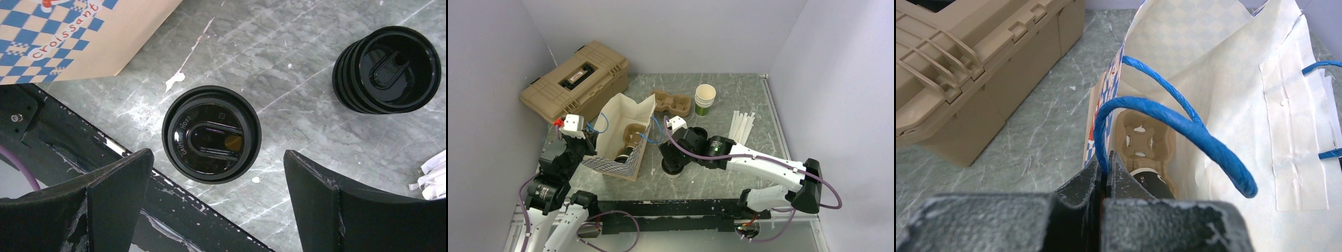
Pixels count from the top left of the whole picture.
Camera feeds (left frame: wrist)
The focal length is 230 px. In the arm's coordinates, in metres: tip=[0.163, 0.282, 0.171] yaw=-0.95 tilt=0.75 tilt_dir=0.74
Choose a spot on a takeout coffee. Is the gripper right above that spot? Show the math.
Takeout coffee: pixel (211, 134)
Where the gripper would land: (226, 140)
Error right in the image ~ -0.013 m
Error up in the image ~ 0.006 m
Image right, in the arm's axes = (cos(yaw), sin(yaw)) = (cos(-0.95), sin(-0.95)) = (0.582, -0.813)
Image up, in the arm's axes = (-sin(yaw), cos(yaw)) = (0.813, 0.582)
Move = error right * image right + error up * image up = -0.013 * (0.582, -0.813) + 0.006 * (0.813, 0.582) = (-0.003, 0.014) m
New position = tip + move = (0.163, 0.282) + (-0.003, 0.014) = (0.160, 0.296) m
Distance to move = sqrt((-0.003)**2 + 0.014**2) = 0.014 m
Lined up (within 0.02 m)? 0.014 < 0.02, so yes
